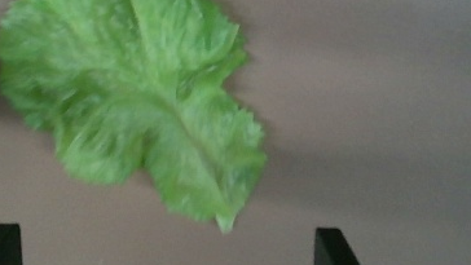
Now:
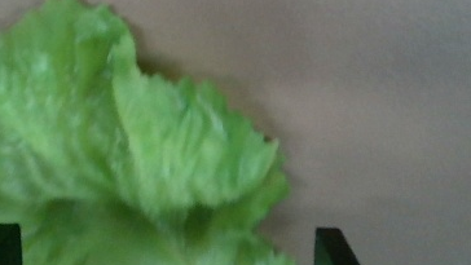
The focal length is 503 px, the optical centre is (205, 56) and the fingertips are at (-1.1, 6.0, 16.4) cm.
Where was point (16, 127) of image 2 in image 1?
[62, 14]
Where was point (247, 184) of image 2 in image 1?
[217, 50]
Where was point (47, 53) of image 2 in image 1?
out of view
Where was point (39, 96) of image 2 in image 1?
out of view
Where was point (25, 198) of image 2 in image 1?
[67, 68]
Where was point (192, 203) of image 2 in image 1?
[180, 67]
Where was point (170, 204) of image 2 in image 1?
[166, 69]
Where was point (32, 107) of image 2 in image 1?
out of view
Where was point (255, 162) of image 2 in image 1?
[222, 35]
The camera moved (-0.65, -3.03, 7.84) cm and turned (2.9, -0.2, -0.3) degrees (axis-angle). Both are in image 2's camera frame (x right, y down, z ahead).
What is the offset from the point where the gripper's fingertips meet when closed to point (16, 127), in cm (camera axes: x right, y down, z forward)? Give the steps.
Match in image 1: (62, 14)
Lens distortion: small
Corrected for the turn = (62, 14) rotated by (-2.9, 0.2, 0.3) degrees = (64, 39)
Disparity in y = 39 - 127 = -88 px
Pixels from centre = 39 - 56 = -17 px
Depth = (focal length × move down - pixels from centre × move ahead) / disparity = (503 × (-3.03) - (-17) × 7.84) / (-88) = (-1524.09 - (-133.28)) / (-88) = -1390.81 / (-88) = 15.8 cm
Right of the camera = (x - centre x) × depth / focal length = (16 - 205) × 15.8 / 503 = -5.9 cm
Down from the camera = (y - centre y) × depth / focal length = (127 - 56) × 15.8 / 503 = 2.2 cm
Offset = (right, down, depth) - fingertips = (-5.9, 2.2, 15.8) - (-1.1, 6.0, 16.4) = (-4.8, -3.8, -0.6) cm
Would the fingertips close on that exact spot? no
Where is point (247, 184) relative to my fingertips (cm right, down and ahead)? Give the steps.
Match in image 1: (217, 50)
Lens distortion: small
Corrected for the turn = (217, 50) rotated by (-2.9, 0.2, 0.3) degrees = (219, 76)
Disparity in y = 76 - 184 = -108 px
Pixels from centre = 76 - 56 = 20 px
Depth = (focal length × move down - pixels from centre × move ahead) / disparity = (503 × (-3.03) - 20 × 7.84) / (-108) = (-1524.09 - 156.8) / (-108) = -1680.89 / (-108) = 15.6 cm
Right of the camera = (x - centre x) × depth / focal length = (247 - 205) × 15.6 / 503 = 1.3 cm
Down from the camera = (y - centre y) × depth / focal length = (184 - 56) × 15.6 / 503 = 4.0 cm
Offset = (right, down, depth) - fingertips = (1.3, 4.0, 15.6) - (-1.1, 6.0, 16.4) = (2.4, -2.0, -0.8) cm
Would the fingertips close on that exact spot? no
